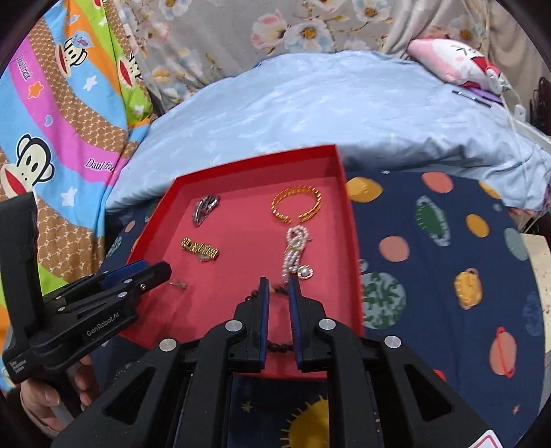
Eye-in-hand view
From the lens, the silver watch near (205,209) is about 0.286 meters away.
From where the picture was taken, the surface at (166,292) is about 0.224 meters away.
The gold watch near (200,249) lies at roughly 0.241 meters from the camera.
